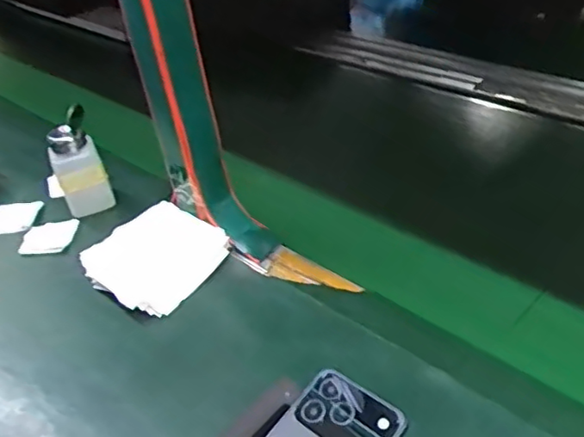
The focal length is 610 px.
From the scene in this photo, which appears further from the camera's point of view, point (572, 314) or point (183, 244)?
point (183, 244)

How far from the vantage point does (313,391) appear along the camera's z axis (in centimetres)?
43.9

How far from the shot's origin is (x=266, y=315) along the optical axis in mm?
537

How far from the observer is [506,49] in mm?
1223

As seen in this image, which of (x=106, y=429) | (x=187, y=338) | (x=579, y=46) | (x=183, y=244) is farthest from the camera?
(x=579, y=46)

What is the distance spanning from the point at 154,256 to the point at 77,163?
15.2 centimetres

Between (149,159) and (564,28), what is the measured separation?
2.760 feet

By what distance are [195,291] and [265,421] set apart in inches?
7.31

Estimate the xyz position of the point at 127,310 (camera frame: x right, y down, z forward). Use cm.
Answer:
(-15.2, 8.5, 56.8)

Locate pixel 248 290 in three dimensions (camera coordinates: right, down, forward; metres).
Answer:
(-0.040, 0.067, 0.569)

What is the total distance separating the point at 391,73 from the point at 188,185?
477 mm

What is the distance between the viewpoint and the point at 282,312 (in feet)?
1.78

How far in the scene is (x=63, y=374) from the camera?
1.803 feet

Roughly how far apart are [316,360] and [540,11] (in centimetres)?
94.0

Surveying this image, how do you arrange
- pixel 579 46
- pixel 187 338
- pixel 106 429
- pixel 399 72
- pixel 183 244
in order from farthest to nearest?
pixel 579 46
pixel 399 72
pixel 183 244
pixel 187 338
pixel 106 429

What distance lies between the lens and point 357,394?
433mm

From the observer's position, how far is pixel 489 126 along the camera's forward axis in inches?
33.29

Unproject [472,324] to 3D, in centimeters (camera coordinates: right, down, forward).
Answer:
(16.2, 9.6, 55.2)

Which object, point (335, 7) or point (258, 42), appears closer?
point (258, 42)

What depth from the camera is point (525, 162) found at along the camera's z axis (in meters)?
0.83

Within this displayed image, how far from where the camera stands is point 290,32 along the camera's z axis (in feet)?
3.64

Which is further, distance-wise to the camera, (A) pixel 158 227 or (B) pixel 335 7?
(B) pixel 335 7

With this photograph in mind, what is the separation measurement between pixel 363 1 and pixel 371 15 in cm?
6.1
